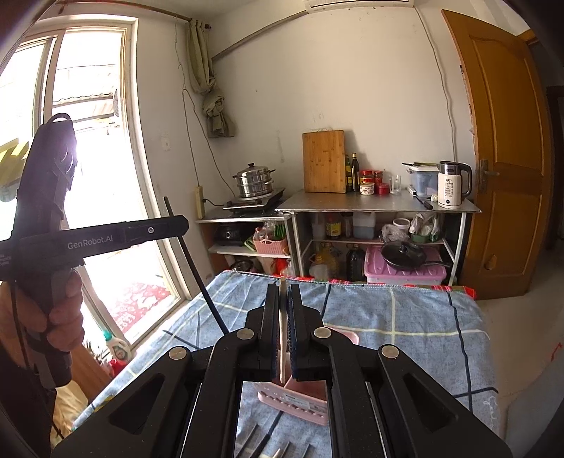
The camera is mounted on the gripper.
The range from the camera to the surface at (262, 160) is 1.6 m.
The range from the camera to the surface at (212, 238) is 1.6 m.
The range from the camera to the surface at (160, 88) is 1.0 m.
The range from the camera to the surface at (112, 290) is 1.9 m.
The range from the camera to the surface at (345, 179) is 1.4 m.
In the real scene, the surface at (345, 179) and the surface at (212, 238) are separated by 1.1 m, point to point.
